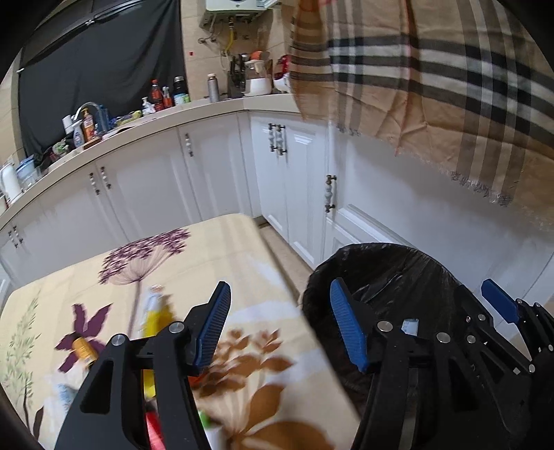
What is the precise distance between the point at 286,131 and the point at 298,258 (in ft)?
1.99

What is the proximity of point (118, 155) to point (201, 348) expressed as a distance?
3.358ft

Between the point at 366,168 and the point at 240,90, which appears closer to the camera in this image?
the point at 366,168

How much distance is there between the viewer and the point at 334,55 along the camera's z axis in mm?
311

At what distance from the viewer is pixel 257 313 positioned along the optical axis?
19.4cm

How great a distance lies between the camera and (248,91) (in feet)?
3.28

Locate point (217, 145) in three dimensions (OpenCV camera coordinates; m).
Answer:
(-0.300, -0.422, 0.941)

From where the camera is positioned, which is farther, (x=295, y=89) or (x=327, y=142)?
(x=327, y=142)

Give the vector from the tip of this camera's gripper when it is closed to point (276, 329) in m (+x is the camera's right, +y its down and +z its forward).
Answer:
(-0.003, 0.052, 0.047)

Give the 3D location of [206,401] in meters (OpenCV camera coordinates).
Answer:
(-0.060, 0.138, 0.125)

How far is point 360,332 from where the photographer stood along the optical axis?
7.5 cm

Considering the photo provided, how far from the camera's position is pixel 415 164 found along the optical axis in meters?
0.33

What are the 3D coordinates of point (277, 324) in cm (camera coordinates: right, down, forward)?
(-0.2, 8.4, 18.2)

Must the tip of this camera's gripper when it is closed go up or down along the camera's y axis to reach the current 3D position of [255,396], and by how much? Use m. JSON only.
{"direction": "down", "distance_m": 0.094}

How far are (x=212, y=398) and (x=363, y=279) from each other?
332 millimetres

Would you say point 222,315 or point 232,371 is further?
point 232,371

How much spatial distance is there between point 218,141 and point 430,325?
105.0 cm

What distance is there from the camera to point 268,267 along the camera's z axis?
0.789 ft

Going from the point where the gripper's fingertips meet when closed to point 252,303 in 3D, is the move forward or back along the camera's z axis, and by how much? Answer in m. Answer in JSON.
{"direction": "forward", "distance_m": 0.072}

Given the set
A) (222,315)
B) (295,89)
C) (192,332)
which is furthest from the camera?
(295,89)

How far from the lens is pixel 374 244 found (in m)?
0.36

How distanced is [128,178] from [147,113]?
0.65 m

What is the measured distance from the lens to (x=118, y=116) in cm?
97.8

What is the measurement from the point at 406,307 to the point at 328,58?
53.2 centimetres

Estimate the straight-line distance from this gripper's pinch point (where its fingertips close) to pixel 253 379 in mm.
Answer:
88

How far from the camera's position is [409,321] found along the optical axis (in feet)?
1.01

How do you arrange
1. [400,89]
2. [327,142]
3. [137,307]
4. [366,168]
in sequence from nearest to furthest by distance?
[137,307], [400,89], [366,168], [327,142]
